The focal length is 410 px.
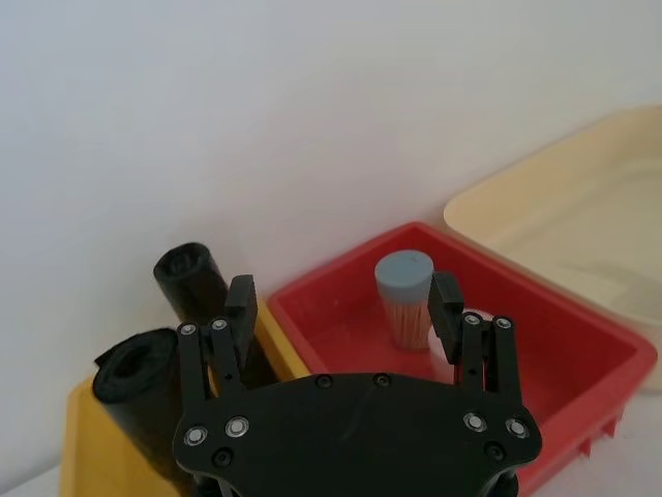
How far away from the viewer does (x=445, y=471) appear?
0.09 m

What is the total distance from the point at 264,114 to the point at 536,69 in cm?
31.7

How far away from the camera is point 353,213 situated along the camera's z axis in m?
0.41

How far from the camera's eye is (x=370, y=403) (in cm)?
11.1

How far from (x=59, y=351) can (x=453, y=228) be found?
37.2 centimetres

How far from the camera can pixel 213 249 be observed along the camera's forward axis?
0.36 meters

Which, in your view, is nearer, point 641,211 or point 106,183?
point 106,183

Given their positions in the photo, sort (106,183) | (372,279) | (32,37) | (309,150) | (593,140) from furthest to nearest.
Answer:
(593,140) > (372,279) > (309,150) > (106,183) > (32,37)

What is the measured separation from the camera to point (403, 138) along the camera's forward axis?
0.40 m

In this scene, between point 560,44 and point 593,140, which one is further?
point 593,140

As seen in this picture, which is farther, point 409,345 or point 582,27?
point 582,27

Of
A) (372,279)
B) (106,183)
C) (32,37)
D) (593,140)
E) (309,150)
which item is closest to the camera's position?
(32,37)

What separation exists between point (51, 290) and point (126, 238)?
7.1 centimetres

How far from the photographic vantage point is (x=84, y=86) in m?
0.27

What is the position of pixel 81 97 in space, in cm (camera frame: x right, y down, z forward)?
(-16.4, -10.0, 26.6)

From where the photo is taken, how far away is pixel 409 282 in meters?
0.33

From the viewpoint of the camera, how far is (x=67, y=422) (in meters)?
0.32

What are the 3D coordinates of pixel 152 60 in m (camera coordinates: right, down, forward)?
(-0.123, -0.131, 0.280)

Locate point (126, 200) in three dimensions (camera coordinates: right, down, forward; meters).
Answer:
(-0.155, -0.038, 0.308)

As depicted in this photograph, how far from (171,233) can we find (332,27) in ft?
0.71

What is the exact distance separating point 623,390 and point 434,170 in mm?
269

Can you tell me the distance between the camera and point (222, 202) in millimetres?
341

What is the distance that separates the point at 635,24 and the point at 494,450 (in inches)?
23.08
